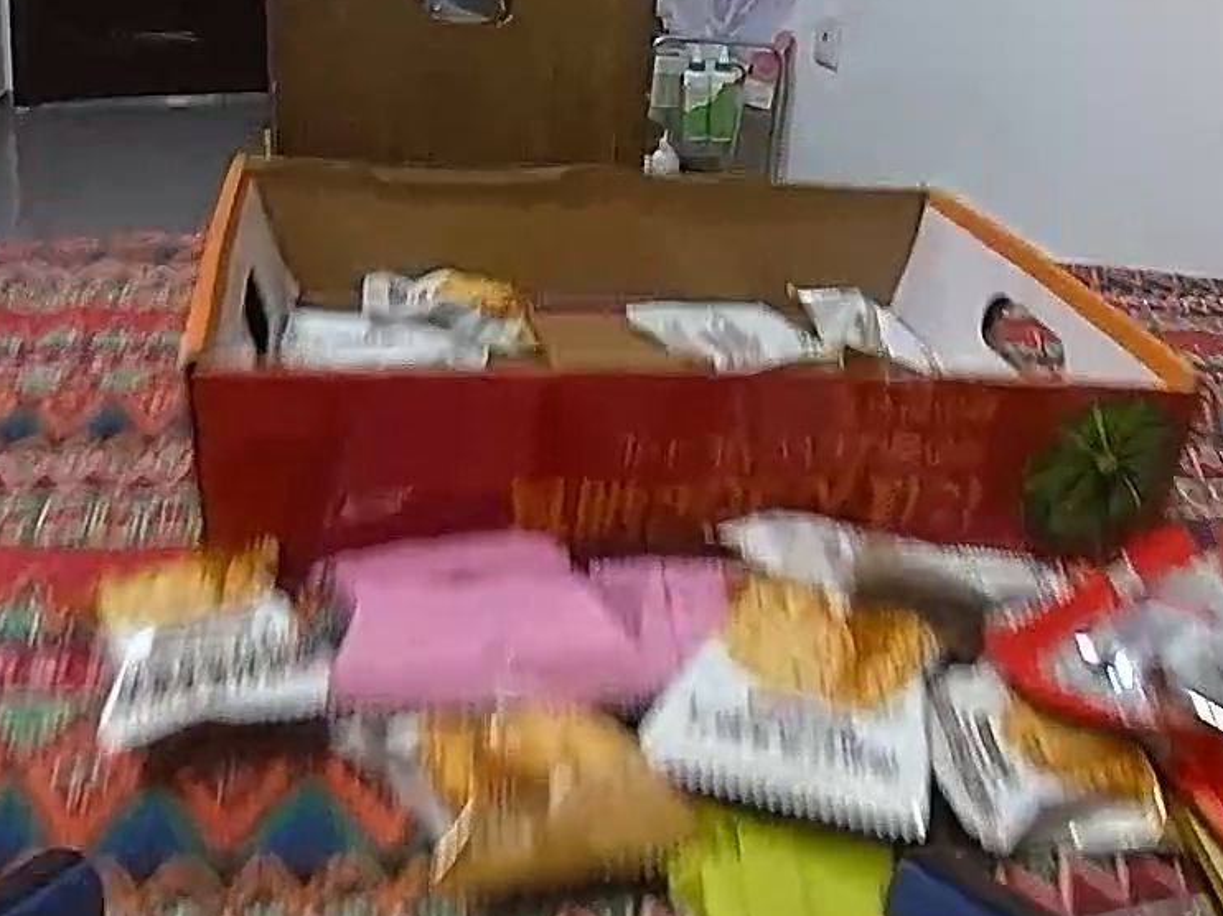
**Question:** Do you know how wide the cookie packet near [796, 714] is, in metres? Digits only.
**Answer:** 0.059

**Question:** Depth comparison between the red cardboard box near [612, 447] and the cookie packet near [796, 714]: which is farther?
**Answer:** red cardboard box

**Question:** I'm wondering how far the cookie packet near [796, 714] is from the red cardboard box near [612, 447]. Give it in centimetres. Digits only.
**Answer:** 10.4

